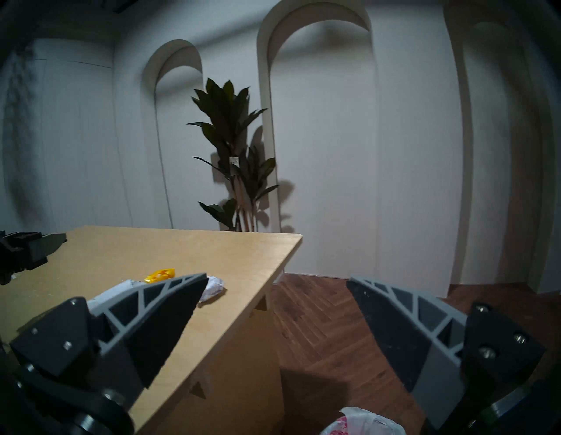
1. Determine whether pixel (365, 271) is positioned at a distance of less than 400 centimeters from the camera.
Yes
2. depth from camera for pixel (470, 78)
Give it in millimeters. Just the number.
1106
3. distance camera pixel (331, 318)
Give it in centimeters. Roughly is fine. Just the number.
129
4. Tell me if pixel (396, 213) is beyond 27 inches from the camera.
Yes
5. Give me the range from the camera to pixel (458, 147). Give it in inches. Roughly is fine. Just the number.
44
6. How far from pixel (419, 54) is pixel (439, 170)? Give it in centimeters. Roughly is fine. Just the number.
72
